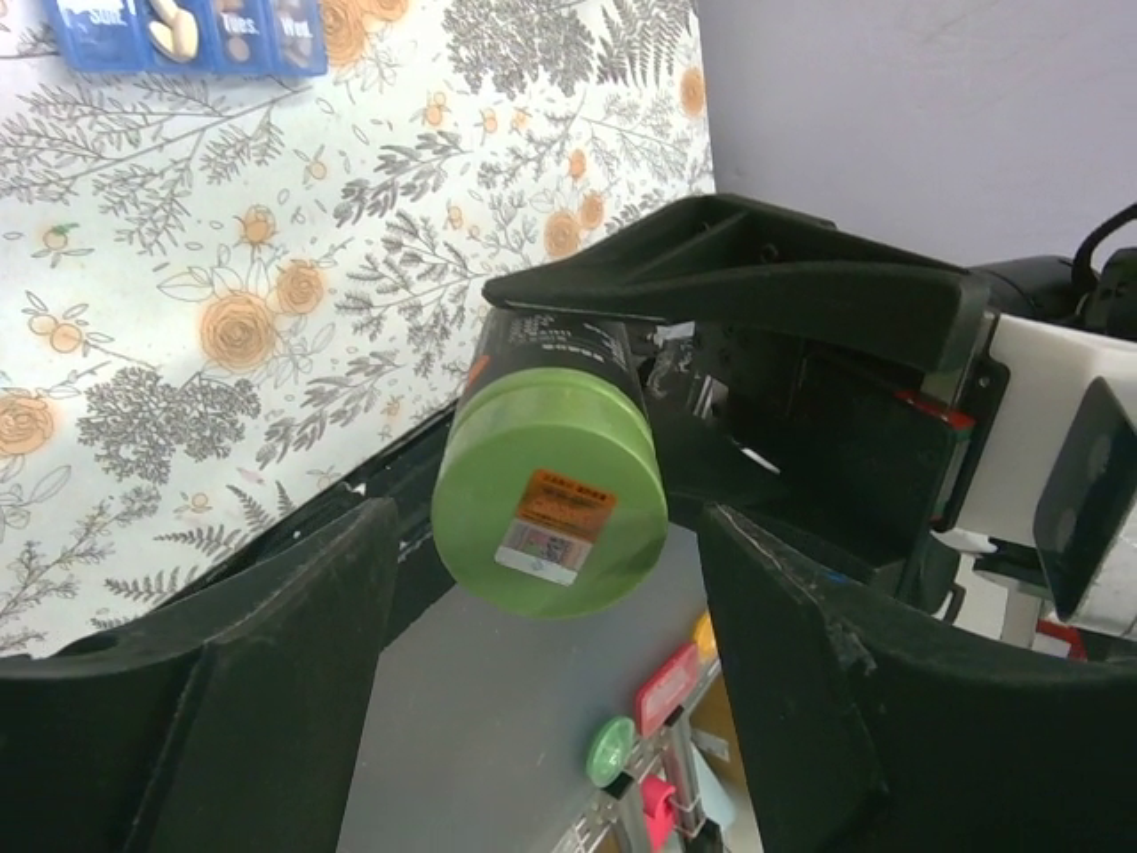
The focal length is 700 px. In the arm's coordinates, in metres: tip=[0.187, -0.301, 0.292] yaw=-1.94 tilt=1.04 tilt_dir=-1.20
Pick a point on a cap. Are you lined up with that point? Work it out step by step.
Cap: at (549, 498)
Where the gripper would land if lowered vertically: (548, 517)
Error right in the picture ≈ -0.003 m
Error up in the picture ≈ 0.007 m
Picture right, in the arm's axes = (cos(yaw), sin(yaw)) = (cos(-1.94), sin(-1.94)) = (-0.361, -0.933)
Picture up, in the arm's axes = (-sin(yaw), cos(yaw)) = (0.933, -0.361)
Move = error right · picture right + error up · picture up = -0.003 · (-0.361, -0.933) + 0.007 · (0.933, -0.361) = (0.008, 0.000) m
Target = tip + move = (0.187, -0.301) + (0.008, 0.000) = (0.195, -0.301) m
Distance to move = √(0.008² + 0.000²) = 0.008 m
Lined up (within 0.02 m)? 0.008 < 0.02, so yes
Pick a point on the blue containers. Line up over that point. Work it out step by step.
Blue containers: at (187, 31)
Where the gripper would land if lowered vertically: (548, 517)
Error right in the picture ≈ 0.051 m (measured in the arm's xy plane; from this camera angle, the point appears left of the landing spot)
Error up in the picture ≈ 0.148 m
Picture right, in the arm's axes = (cos(yaw), sin(yaw)) = (cos(-1.94), sin(-1.94)) = (-0.361, -0.933)
Picture up, in the arm's axes = (-sin(yaw), cos(yaw)) = (0.933, -0.361)
Move = error right · picture right + error up · picture up = 0.051 · (-0.361, -0.933) + 0.148 · (0.933, -0.361) = (0.120, -0.101) m
Target = tip + move = (0.187, -0.301) + (0.120, -0.101) = (0.307, -0.402) m
Distance to move = √(0.120² + (-0.101)²) = 0.157 m
Lined up already (within 0.02 m)? 0.157 ≥ 0.02, so no
